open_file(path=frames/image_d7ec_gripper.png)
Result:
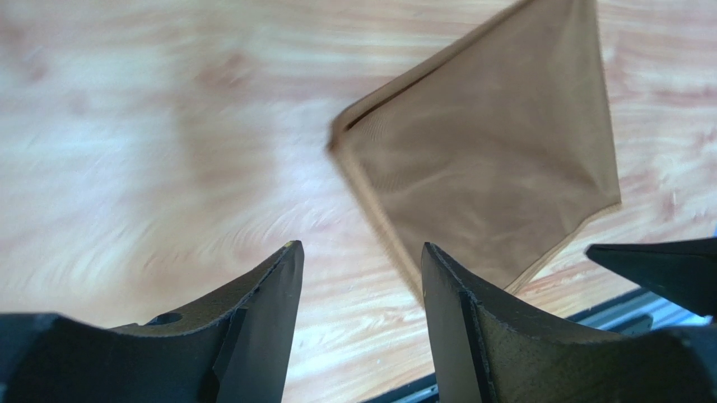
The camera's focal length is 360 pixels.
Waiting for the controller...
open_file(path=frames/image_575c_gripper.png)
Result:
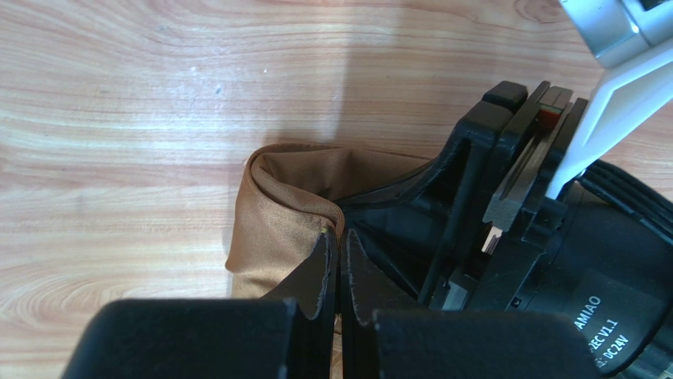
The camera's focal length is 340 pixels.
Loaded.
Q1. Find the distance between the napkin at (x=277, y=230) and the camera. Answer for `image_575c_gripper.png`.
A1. 16.2 cm

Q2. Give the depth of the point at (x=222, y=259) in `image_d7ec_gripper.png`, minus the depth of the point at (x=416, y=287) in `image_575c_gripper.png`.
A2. 8.5 cm

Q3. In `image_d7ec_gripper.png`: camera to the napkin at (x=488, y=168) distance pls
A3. 30.9 cm

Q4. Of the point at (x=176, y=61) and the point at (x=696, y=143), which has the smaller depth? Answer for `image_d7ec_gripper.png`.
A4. The point at (x=176, y=61)

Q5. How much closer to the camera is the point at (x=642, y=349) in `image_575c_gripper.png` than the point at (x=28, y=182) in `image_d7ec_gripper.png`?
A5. 7.8 cm

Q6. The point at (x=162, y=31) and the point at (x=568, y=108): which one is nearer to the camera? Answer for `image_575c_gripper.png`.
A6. The point at (x=568, y=108)

